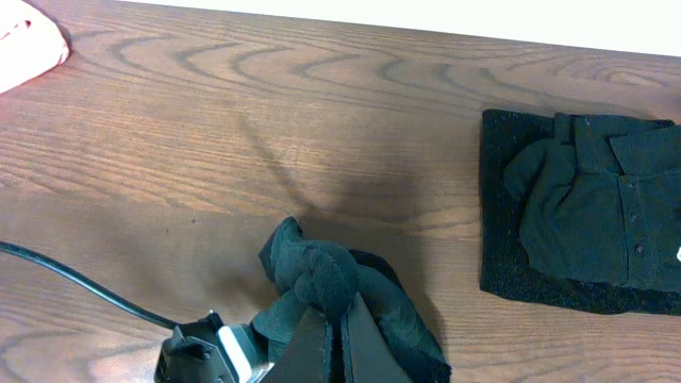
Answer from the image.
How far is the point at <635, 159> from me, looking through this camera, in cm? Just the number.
43.1
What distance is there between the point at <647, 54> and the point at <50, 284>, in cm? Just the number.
98.6
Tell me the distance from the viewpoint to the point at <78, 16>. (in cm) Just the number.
58.5
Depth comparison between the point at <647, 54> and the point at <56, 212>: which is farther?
point at <647, 54>
